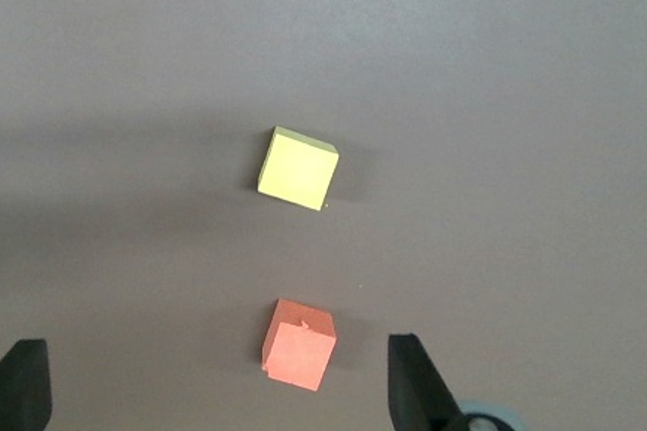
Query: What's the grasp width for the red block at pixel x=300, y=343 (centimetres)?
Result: 7 centimeters wide.
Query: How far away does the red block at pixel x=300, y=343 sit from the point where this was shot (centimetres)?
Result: Roughly 57 centimeters.
